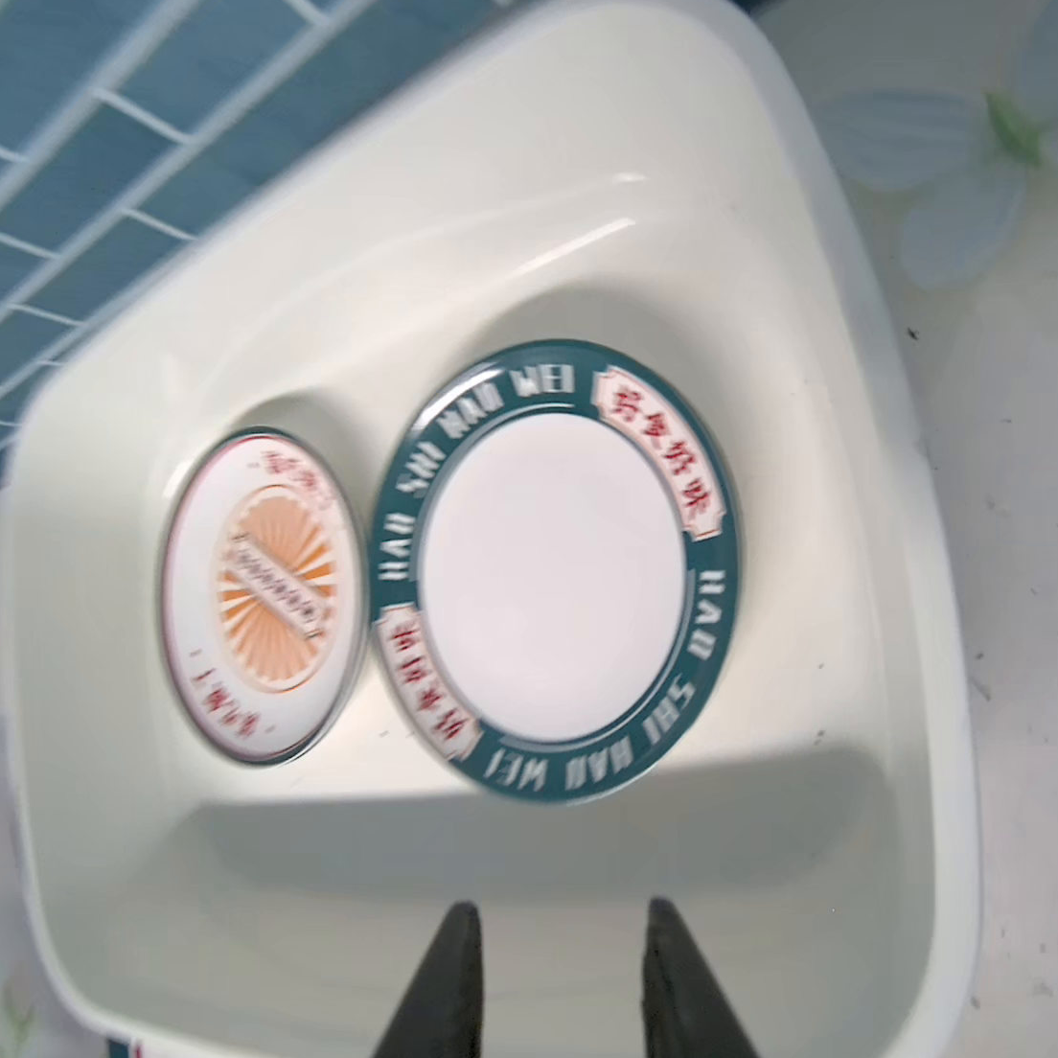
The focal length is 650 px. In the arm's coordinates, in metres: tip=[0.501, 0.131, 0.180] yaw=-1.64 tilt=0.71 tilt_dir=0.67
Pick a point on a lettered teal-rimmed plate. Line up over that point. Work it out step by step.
Lettered teal-rimmed plate: pixel (558, 520)
Where the gripper would land: (776, 714)
Offset right in the picture ≈ -0.092 m
Offset up in the picture ≈ 0.074 m
Picture right, in the arm's axes = (cos(yaw), sin(yaw)) = (cos(-1.64), sin(-1.64)) = (-0.069, -0.998)
Picture up, in the arm's axes = (-sin(yaw), cos(yaw)) = (0.998, -0.069)
Move = offset right × picture right + offset up × picture up = -0.092 × (-0.069, -0.998) + 0.074 × (0.998, -0.069) = (0.080, 0.087) m
New position = tip + move = (0.501, 0.131) + (0.080, 0.087) = (0.581, 0.218) m
Distance to move = √(0.080² + 0.087²) = 0.118 m
Already lined up (within 0.02 m)? 0.118 ≥ 0.02, so no
